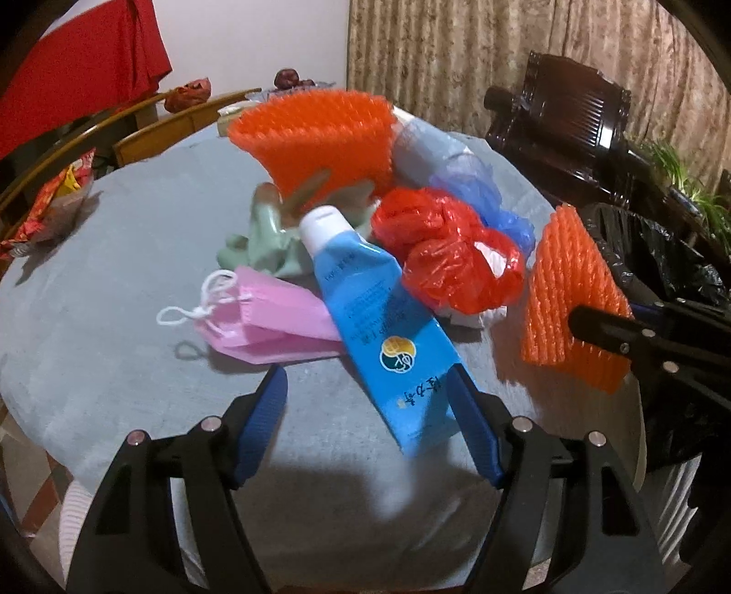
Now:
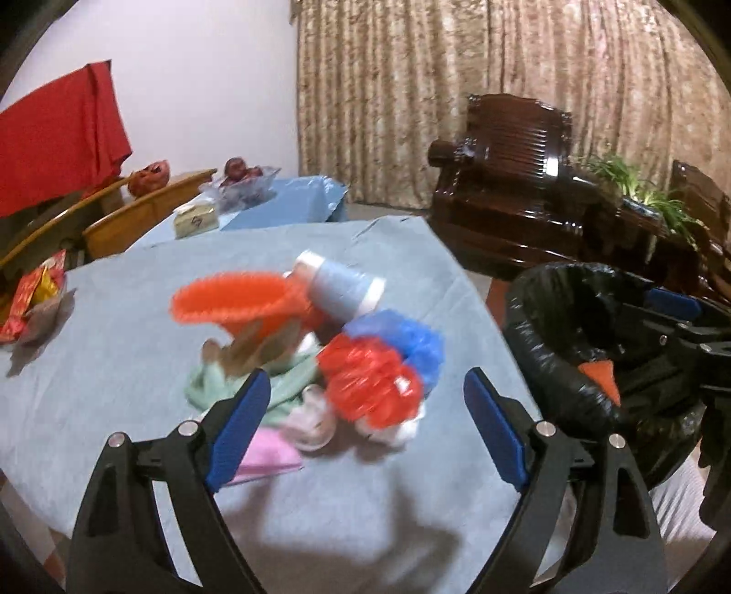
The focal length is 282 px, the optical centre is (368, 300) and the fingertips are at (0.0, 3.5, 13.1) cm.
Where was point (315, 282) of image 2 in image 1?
[403, 137]
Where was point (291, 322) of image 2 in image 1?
[364, 182]
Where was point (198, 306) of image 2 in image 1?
[267, 126]
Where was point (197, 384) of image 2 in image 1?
[237, 245]
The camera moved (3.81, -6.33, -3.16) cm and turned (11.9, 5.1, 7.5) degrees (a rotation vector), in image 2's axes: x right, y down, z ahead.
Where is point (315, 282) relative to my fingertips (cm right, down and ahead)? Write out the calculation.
In image 1: (403, 137)
Lens distortion: too large to triangulate
Depth ≈ 22.4 cm
Right of the camera = (x - centre x) * depth / focal length = (315 - 368) * 22.4 / 282 = -4.2 cm
Down from the camera = (y - centre y) * depth / focal length = (282 - 300) * 22.4 / 282 = -1.4 cm
Offset = (right, down, depth) - fingertips = (-4.2, -1.4, 22.4) - (0.0, 3.5, 13.1) = (-4.2, -4.9, 9.3) cm
Between the fingers? no
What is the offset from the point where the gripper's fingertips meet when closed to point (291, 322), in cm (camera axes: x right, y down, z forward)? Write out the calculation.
In image 1: (364, 182)
Lens distortion: too large to triangulate
Depth ≈ 24.2 cm
Right of the camera ≈ -6.8 cm
Down from the camera ≈ 1.9 cm
Offset = (right, down, depth) - fingertips = (-6.8, 1.9, 24.2) - (0.0, 3.5, 13.1) = (-6.8, -1.6, 11.1) cm
Between the fingers? no
